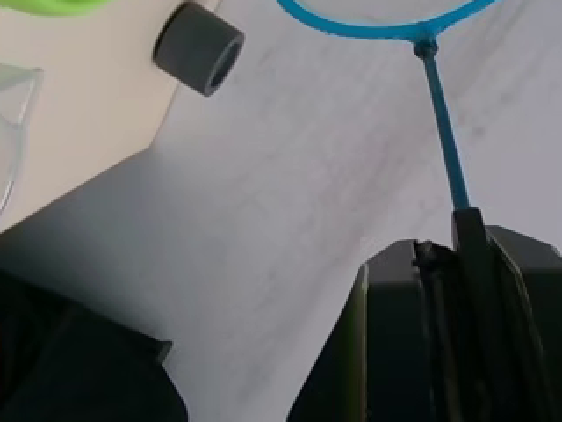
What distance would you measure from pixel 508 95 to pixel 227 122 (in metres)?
0.286

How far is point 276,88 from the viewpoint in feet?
2.311

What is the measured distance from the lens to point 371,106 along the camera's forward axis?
2.245ft

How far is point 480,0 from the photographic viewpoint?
175 mm

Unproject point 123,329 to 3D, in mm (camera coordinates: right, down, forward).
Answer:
(-182, 140, 842)

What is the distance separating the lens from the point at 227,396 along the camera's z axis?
851 millimetres

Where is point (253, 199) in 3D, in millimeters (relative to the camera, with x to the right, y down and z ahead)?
(-27, -12, 753)

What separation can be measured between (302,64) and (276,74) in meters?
0.029

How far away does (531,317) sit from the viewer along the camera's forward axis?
0.066m

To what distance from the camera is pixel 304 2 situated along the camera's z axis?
0.185 metres

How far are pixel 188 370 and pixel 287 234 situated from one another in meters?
0.226

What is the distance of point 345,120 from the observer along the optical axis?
27.41 inches

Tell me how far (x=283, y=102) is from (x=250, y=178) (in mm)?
91

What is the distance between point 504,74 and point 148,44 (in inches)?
12.66

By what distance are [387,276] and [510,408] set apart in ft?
0.065

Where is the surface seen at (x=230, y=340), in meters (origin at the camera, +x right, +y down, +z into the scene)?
(-0.057, 0.152, 0.825)

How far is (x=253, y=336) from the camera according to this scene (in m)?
0.815

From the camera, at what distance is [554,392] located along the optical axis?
59mm
